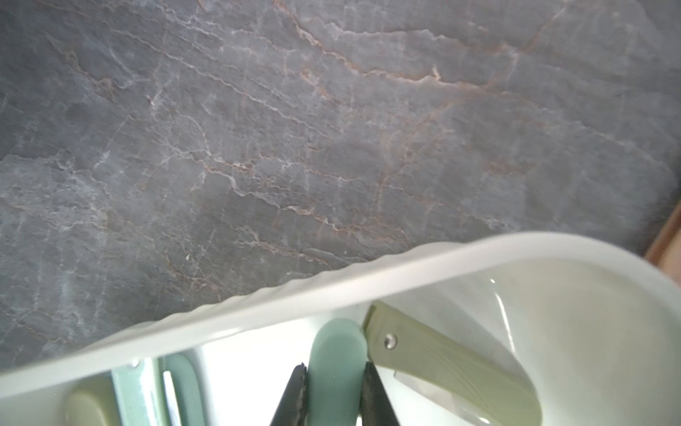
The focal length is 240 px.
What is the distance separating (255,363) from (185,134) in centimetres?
11.9

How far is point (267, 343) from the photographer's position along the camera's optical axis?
12.5cm

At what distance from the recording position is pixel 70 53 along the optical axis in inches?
5.07

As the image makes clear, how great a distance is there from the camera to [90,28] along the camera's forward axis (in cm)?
12.8

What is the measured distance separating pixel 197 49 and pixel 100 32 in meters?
0.054

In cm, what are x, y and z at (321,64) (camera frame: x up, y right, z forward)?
(7.2, -0.6, 12.5)

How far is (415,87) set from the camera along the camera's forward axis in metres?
0.123

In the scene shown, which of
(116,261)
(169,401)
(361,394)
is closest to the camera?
(361,394)

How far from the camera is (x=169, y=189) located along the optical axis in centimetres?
12.8

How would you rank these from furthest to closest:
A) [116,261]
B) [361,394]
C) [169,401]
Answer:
[116,261]
[169,401]
[361,394]

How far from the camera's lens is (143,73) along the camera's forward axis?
12.8cm

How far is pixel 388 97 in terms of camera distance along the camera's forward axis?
12.4 centimetres

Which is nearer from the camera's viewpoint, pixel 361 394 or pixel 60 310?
pixel 361 394

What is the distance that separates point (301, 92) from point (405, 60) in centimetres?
5.6

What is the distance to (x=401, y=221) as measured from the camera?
0.409 ft

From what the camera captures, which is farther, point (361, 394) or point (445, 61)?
point (445, 61)

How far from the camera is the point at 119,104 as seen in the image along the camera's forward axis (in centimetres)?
12.8

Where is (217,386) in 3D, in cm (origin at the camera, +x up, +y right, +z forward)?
(-8.6, -6.1, 12.7)

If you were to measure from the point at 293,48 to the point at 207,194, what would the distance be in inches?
3.35

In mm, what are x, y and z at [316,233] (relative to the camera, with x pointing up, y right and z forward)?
(-10, -9, 126)

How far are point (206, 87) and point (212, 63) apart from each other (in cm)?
1.2

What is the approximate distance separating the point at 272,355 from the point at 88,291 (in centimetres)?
10.7

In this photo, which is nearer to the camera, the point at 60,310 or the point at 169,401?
the point at 169,401
